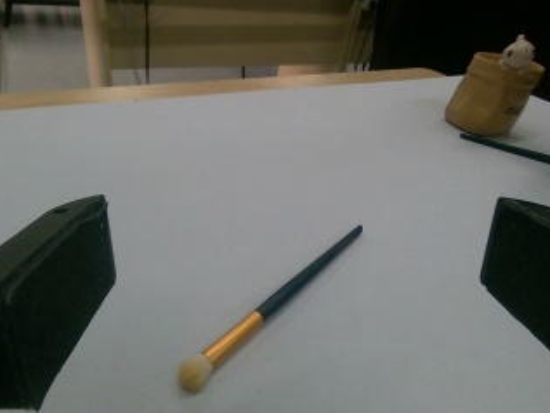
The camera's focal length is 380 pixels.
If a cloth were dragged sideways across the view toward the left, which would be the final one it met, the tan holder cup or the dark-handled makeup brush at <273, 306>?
the dark-handled makeup brush
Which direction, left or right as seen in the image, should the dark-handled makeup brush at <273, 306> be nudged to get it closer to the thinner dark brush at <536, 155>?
right
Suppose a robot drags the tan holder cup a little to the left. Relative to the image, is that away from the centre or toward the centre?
toward the centre
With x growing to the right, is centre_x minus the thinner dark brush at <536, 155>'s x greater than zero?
no
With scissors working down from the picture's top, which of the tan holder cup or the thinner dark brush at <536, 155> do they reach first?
the tan holder cup
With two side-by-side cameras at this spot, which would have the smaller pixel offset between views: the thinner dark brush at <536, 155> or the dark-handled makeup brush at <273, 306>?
the thinner dark brush
